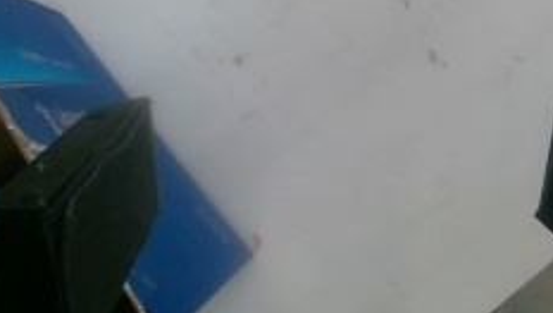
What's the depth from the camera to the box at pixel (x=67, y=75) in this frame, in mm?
It's about 334 mm away.
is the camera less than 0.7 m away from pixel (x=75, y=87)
Yes
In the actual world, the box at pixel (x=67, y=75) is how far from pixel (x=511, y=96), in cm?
They're about 30 cm apart.
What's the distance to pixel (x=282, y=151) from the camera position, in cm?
Around 39 cm.
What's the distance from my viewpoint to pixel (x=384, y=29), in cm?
Pixel (x=384, y=29) sits about 37 cm away.
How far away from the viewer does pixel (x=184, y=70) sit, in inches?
Somewhere near 16 in.
